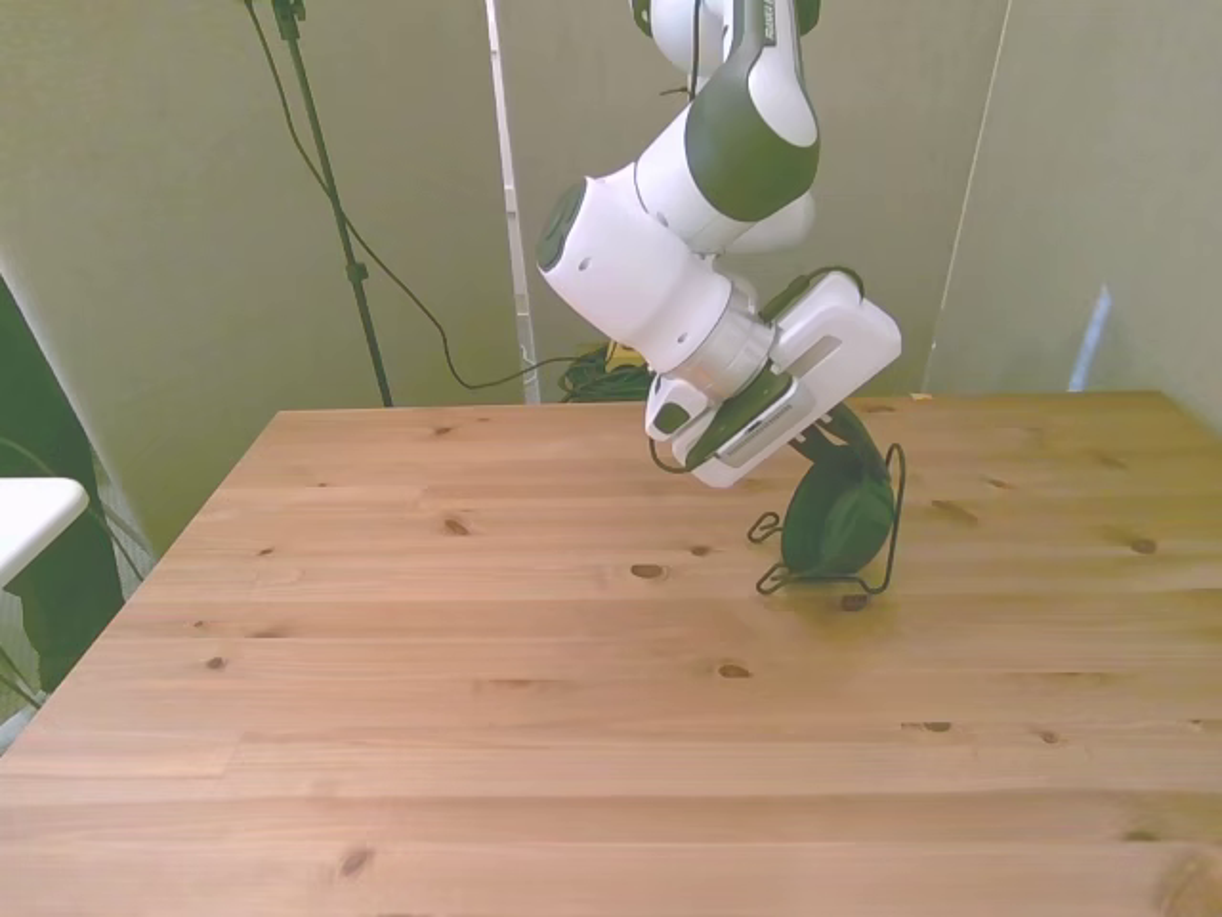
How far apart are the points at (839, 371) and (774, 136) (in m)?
0.175
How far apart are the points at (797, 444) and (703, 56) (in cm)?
34.9
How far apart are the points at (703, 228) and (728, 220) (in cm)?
1.9
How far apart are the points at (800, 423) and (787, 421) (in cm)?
1.1
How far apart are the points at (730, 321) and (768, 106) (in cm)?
14.0
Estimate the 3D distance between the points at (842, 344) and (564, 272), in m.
0.208
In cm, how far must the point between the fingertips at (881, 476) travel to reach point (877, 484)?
1.2
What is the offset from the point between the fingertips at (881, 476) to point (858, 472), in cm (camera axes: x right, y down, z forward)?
-2.4, -0.3, -1.3
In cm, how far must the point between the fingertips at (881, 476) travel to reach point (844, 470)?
3.7
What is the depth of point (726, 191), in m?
0.503
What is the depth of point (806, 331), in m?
0.543
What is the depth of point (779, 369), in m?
0.569
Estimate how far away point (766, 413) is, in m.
0.593
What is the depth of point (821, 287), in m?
0.536
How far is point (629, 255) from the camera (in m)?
0.506
